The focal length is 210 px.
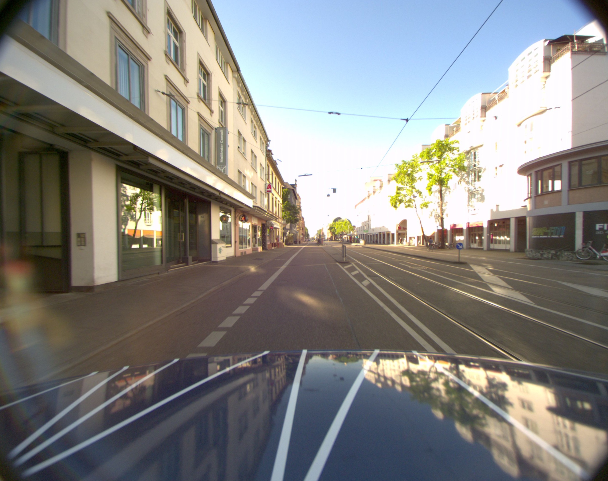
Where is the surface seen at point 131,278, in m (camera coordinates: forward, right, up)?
(6.56, -5.34, -1.09)

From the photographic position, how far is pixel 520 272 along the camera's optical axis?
1044 cm

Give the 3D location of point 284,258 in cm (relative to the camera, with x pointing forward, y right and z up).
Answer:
(1684, -162, -127)

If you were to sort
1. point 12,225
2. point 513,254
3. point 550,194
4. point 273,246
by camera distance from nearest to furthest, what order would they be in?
point 12,225, point 550,194, point 513,254, point 273,246

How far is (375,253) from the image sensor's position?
23.3 metres

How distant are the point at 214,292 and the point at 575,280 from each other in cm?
1373

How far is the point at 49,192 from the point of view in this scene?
17.7ft

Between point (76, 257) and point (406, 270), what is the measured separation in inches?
492

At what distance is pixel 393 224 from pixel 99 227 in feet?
179

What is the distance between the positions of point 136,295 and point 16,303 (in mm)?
2330

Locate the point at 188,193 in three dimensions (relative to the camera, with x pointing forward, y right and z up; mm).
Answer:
(9538, -5230, 2192)

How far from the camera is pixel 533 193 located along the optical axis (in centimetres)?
1501

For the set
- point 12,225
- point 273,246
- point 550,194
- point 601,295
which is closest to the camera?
point 12,225

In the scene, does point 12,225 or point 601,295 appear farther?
point 601,295

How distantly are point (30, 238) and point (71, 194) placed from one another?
1567 mm

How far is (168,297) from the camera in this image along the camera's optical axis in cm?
591

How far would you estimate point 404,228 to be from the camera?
5107cm

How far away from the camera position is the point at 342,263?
1318 cm

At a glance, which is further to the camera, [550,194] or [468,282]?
[550,194]

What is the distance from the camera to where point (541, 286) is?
7240 mm

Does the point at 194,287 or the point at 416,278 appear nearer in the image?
the point at 194,287

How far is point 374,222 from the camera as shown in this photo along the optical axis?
6894cm

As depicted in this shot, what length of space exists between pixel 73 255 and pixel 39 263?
0.80 meters
